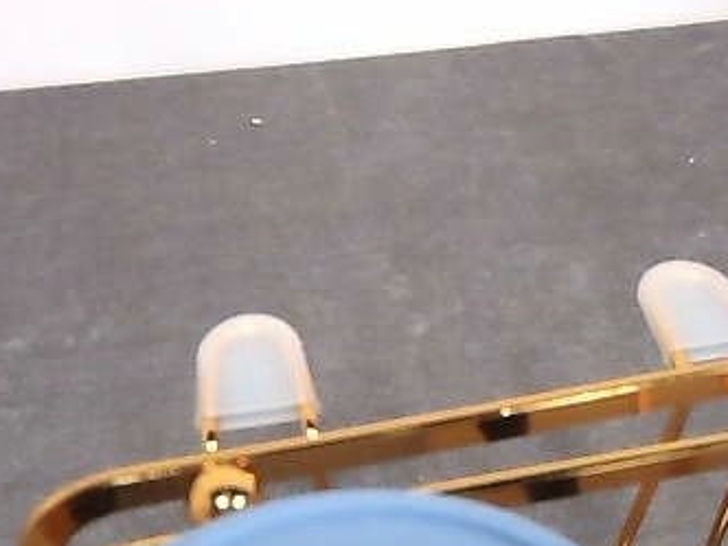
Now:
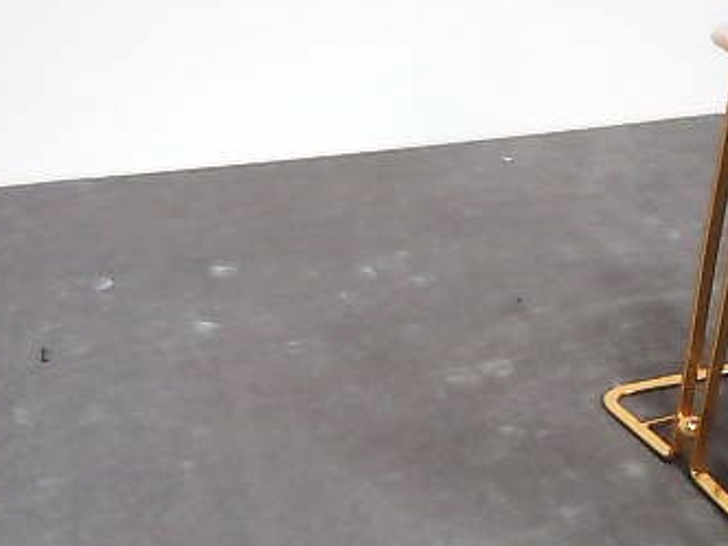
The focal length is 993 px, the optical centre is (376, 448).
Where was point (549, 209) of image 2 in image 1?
[259, 302]
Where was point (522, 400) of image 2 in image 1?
out of view
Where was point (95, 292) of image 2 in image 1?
out of view
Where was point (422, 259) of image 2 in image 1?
[37, 412]
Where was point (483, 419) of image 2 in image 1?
out of view
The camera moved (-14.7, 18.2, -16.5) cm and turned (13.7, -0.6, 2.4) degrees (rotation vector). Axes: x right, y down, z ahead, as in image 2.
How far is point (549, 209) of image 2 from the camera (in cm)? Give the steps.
Match in image 1: (259, 302)
Lens distortion: small
With the camera's turn undone = (259, 302) rotated by (-13.7, 0.6, -2.4) degrees = (269, 545)
Shift in y = 545 - 209 = 336 px
Pixels from centre = 545 - 448 = 97 px
Depth = (focal length * move down - pixels from centre * move ahead) / shift = (993 * 18.2 - 97 * (-16.5)) / 336 = (18072.6 - (-1600.5)) / 336 = 19673.1 / 336 = 58.6 cm
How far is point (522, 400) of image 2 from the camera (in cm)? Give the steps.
Match in image 1: out of view, so can't triangulate
Depth by eye ~ 41.1 cm
